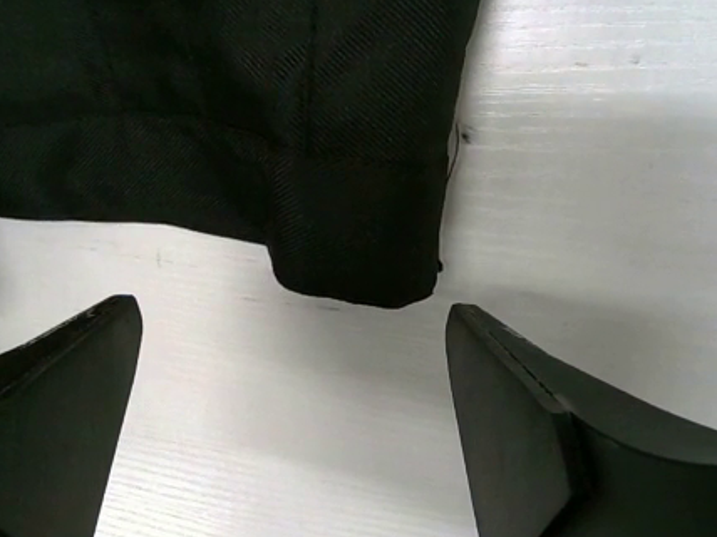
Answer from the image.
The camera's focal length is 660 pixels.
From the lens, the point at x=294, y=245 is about 0.146 metres away.
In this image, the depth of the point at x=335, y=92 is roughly 0.127 metres.
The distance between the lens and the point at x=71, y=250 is 0.208 metres.
